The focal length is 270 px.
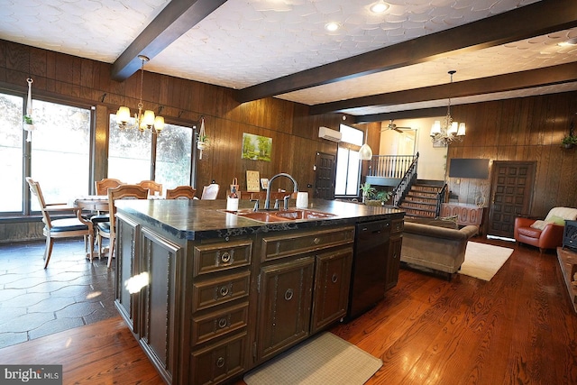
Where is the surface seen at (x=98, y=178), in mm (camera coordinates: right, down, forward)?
(-3350, -239, 4812)

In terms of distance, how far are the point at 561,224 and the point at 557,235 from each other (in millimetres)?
313

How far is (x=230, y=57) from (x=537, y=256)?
694 centimetres

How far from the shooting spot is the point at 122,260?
2.09 meters

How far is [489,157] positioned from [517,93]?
177cm

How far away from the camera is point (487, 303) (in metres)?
3.09

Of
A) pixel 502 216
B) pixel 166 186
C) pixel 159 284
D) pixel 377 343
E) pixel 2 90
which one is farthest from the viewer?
pixel 502 216

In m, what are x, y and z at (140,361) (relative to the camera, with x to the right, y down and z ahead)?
(-0.98, 1.11, 1.80)

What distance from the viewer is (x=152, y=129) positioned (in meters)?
5.28

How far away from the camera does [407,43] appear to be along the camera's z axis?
3.63m

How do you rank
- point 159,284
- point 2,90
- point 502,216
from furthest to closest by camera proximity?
point 502,216, point 2,90, point 159,284

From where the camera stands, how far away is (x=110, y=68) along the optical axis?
476cm

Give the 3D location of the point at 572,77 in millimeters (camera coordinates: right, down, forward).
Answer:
(4541, -1848, 4367)

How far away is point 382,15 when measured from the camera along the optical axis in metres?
3.04

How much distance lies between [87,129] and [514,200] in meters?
10.1

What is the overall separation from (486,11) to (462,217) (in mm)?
6115

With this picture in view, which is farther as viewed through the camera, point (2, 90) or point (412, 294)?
point (2, 90)

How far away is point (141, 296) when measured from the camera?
1.78m

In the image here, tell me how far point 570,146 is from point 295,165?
6.68 meters

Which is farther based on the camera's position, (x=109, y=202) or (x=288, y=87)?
(x=288, y=87)

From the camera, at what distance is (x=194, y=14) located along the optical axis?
2721 mm

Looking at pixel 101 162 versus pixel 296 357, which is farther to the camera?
pixel 101 162

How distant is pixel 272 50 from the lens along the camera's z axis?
4.07m
